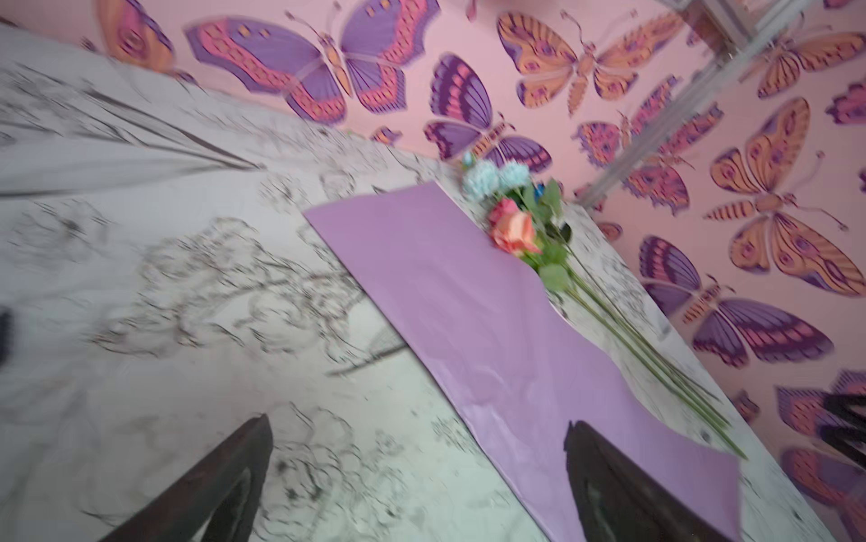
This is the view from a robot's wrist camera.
[INFO] the lilac sheet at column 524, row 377 distance from fingertips: 29 centimeters
